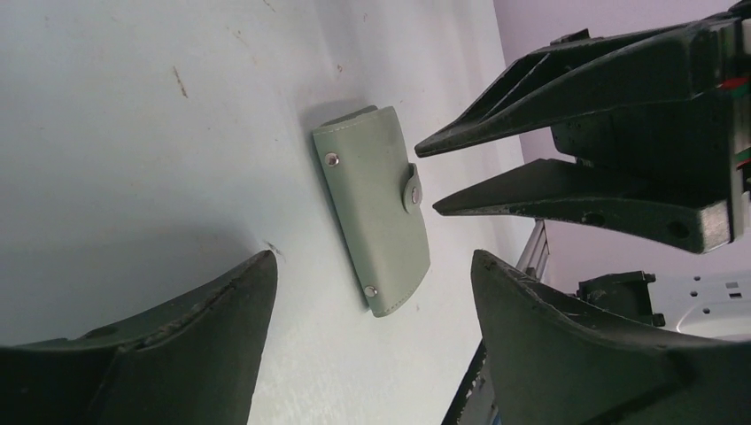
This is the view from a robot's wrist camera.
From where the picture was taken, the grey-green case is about 20cm away.
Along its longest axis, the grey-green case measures 11cm.
